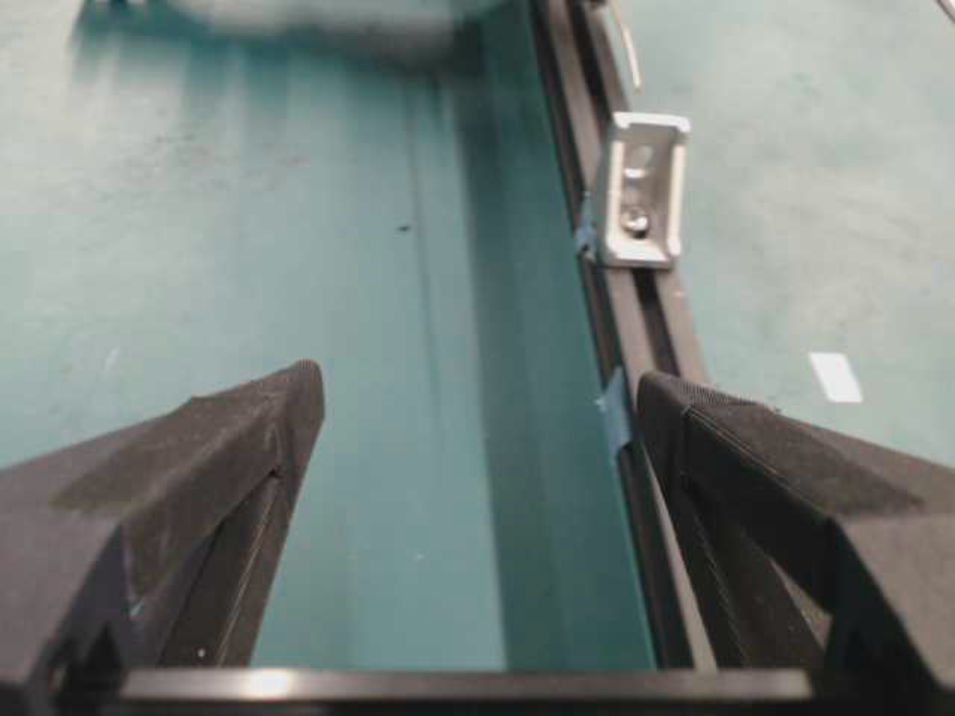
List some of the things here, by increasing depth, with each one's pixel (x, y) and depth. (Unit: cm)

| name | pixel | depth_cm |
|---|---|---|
| silver metal corner bracket | [633, 214] | 24.5 |
| white paper piece | [836, 375] | 27.5 |

